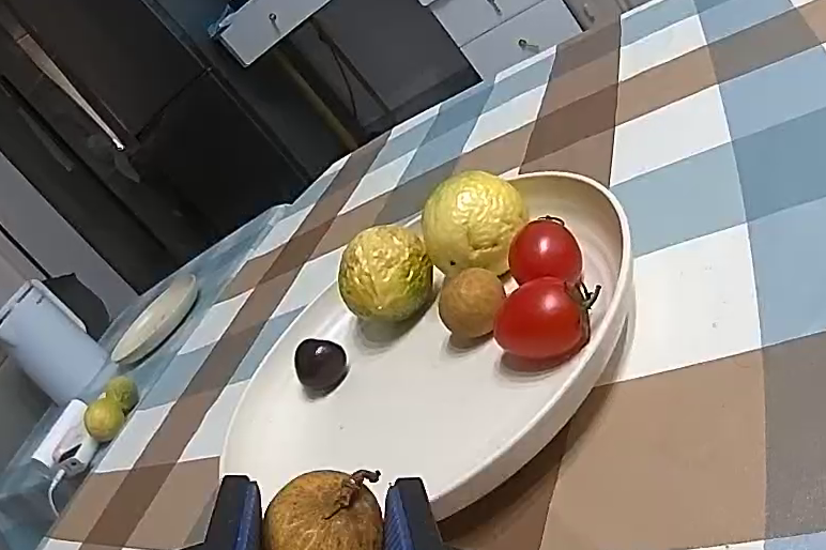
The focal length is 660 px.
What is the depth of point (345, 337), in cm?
41.1
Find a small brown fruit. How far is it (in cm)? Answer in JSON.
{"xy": [321, 538], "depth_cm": 13.8}
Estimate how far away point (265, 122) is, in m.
2.830
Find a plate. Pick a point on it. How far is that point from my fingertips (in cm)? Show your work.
Where the fingertips would meet: at (325, 519), depth ≈ 12.9 cm
Plate: at (172, 302), depth ≈ 129.3 cm
Ahead = object depth - fingertip depth = 129.3 - 12.9 = 116.4 cm
Right of the fingertips ≈ -29.5 cm
Down from the fingertips ≈ -10.8 cm
Distance = √(ahead² + right² + down²) = √(116.4² + (-29.5)² + (-10.8)²) = 120.6 cm
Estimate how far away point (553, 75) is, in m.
0.545
